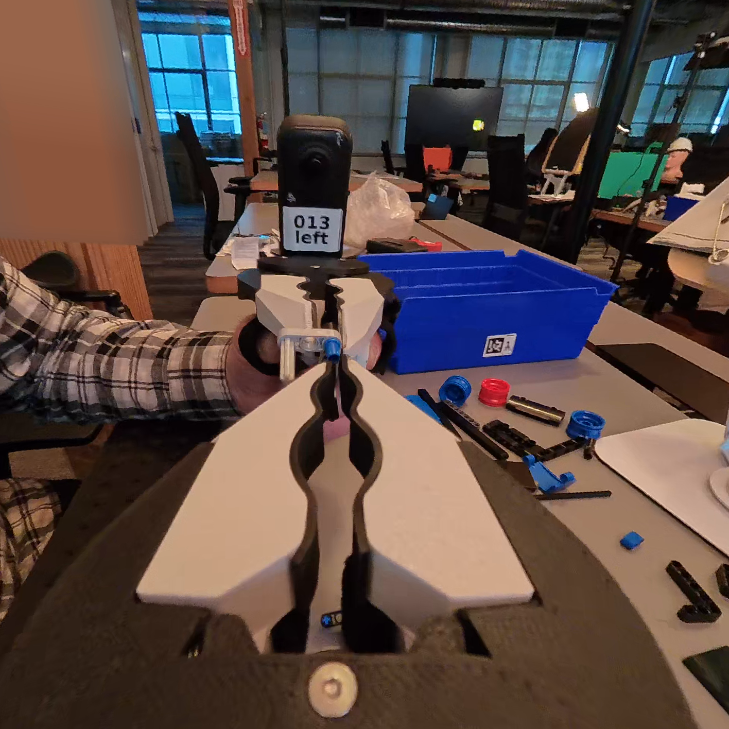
Depth-wise, pixel [633, 45] or pixel [293, 136]: which comes first?
A: pixel [633, 45]
B: pixel [293, 136]
Answer: B
Determine whether pixel [528, 217] or pixel [23, 662] is closer to the camera.
A: pixel [23, 662]
B: pixel [528, 217]
Answer: A
Of the two, pixel [526, 444] and pixel [197, 499], which one is farther back?
A: pixel [197, 499]
B: pixel [526, 444]
Answer: B
depth of pixel [364, 325]
A: 181 millimetres
B: 90 millimetres
Answer: A
